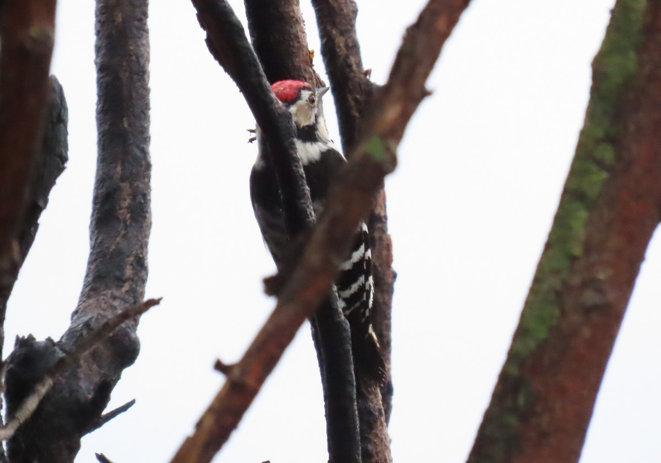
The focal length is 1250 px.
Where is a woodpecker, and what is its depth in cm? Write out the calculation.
Pixel: (318, 183)
Endpoints: (276, 82), (377, 379)
Span in the image = √((377 - 276)² + (379 - 82)²) = 314 px
Physical span ≈ 14.5 cm
Depth = focal length · physical span / span in the image = 1250 · 14.5 / 314 = 57.7 cm
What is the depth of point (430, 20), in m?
0.265
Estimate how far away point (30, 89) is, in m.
0.251
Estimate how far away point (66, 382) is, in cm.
39.9
